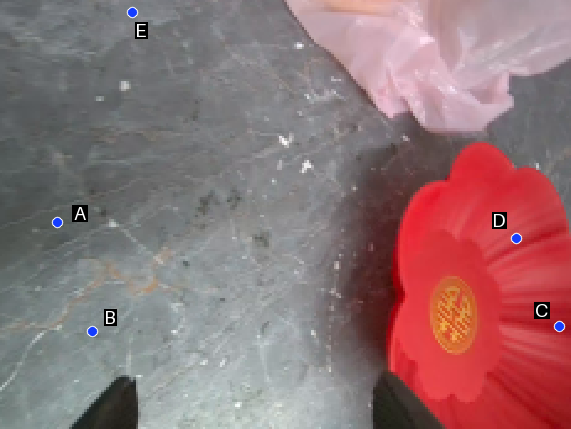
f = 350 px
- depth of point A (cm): 18
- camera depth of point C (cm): 35
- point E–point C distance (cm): 43
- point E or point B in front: point B
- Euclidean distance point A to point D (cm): 38
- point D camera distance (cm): 35
